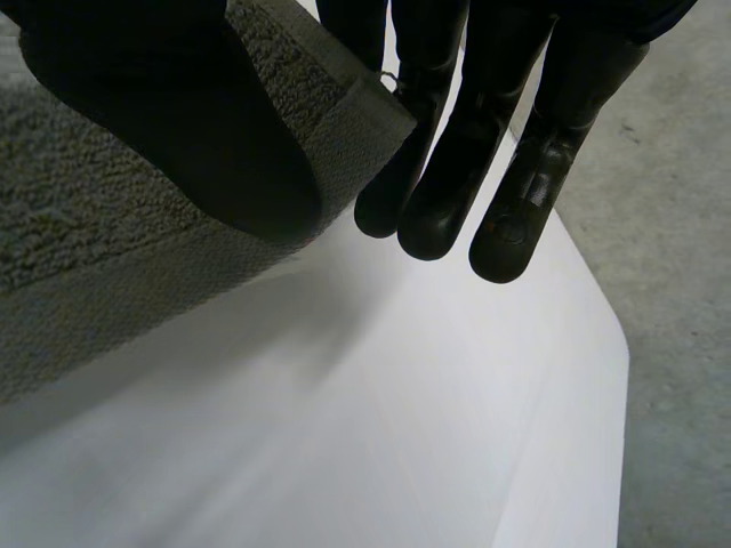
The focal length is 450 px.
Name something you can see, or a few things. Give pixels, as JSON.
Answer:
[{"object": "towel", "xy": [103, 228]}]

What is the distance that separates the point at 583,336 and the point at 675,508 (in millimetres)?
391

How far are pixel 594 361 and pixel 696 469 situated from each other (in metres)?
0.309

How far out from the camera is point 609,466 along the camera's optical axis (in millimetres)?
389

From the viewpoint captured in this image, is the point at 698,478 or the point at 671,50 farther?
the point at 698,478

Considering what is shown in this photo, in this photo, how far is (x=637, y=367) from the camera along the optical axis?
1.929 ft

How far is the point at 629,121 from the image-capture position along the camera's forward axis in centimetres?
48.8

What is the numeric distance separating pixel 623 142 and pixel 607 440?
1.048 ft

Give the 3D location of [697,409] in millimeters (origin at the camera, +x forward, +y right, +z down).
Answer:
(569, 429, 178)

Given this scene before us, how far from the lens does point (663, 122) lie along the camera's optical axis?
474 millimetres

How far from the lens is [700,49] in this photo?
43.6 centimetres

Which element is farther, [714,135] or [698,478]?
[698,478]

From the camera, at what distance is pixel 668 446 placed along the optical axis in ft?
1.993

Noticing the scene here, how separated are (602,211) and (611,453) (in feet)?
0.916

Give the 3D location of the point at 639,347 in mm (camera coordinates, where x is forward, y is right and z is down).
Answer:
(577, 359, 100)

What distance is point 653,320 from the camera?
0.555 metres

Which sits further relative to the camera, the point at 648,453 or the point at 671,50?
the point at 648,453

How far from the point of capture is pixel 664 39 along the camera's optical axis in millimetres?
447
